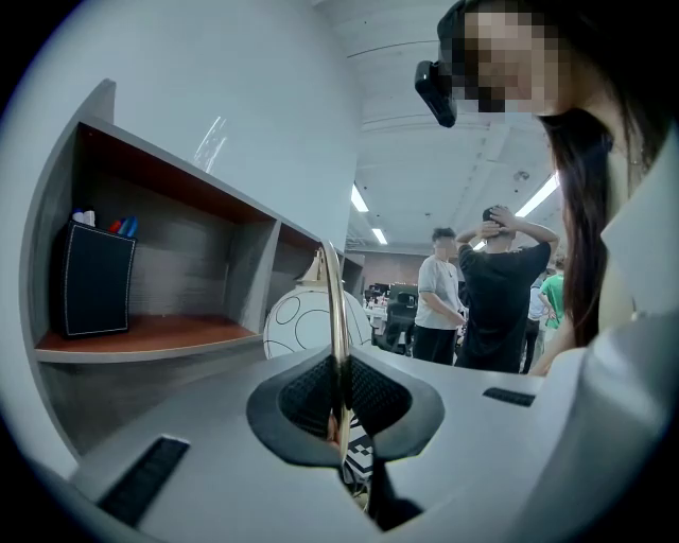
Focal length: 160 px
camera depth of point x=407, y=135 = 1.44m
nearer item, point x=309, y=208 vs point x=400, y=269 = point x=309, y=208
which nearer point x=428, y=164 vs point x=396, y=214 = point x=428, y=164
